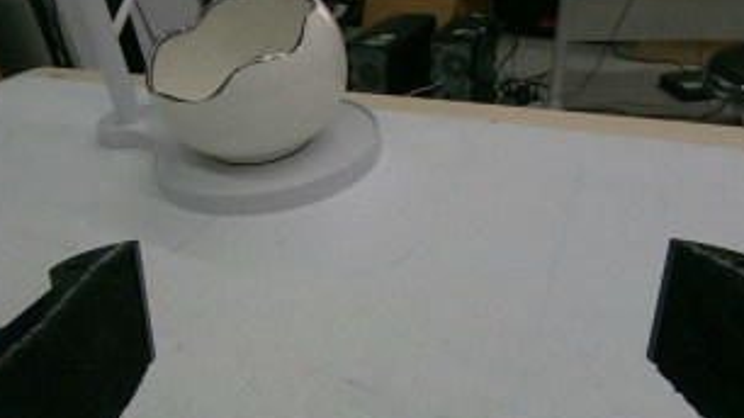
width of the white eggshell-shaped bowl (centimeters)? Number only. 12.3
